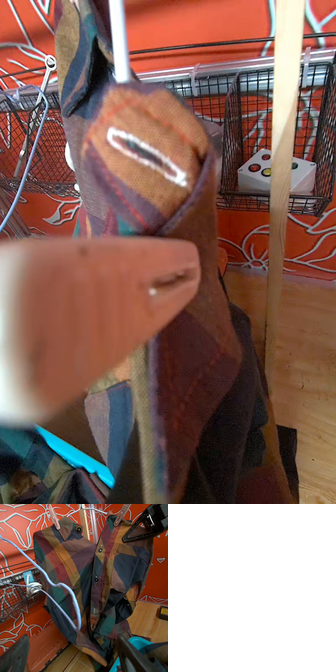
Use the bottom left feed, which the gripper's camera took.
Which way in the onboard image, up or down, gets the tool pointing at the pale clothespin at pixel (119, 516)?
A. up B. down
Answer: A
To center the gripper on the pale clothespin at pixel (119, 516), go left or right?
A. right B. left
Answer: A
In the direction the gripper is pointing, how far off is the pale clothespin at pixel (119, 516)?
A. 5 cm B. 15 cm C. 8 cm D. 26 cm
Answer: D
